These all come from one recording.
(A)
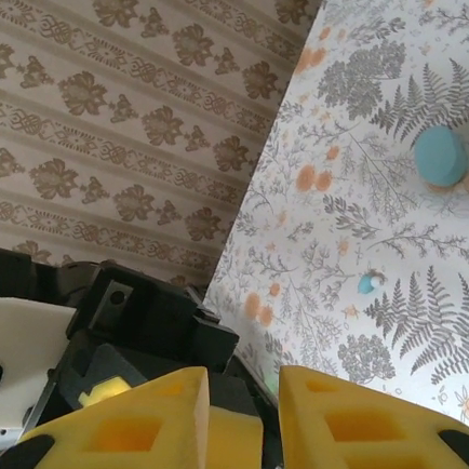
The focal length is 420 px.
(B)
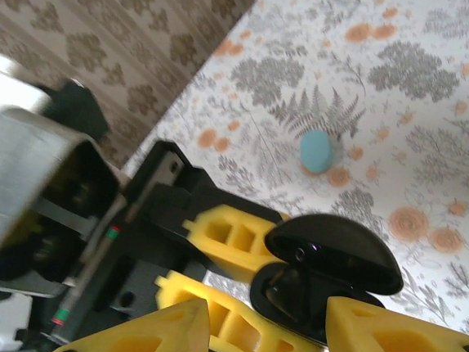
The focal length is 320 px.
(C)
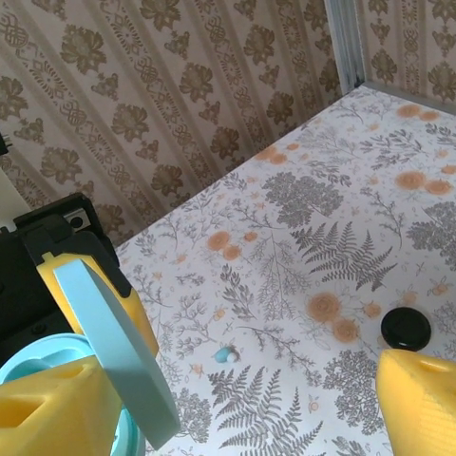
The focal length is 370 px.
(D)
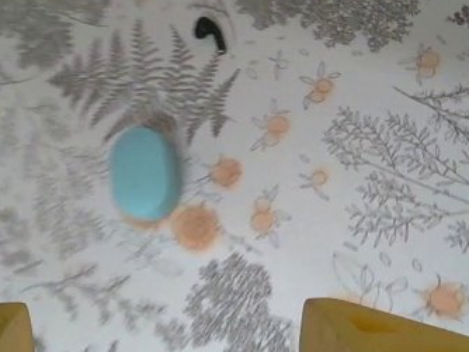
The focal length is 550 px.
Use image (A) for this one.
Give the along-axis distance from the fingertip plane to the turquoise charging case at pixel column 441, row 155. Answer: Approximately 312 mm
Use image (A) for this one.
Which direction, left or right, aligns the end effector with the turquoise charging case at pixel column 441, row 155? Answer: Right
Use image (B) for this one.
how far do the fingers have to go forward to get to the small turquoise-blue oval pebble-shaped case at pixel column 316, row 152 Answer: Approximately 338 mm
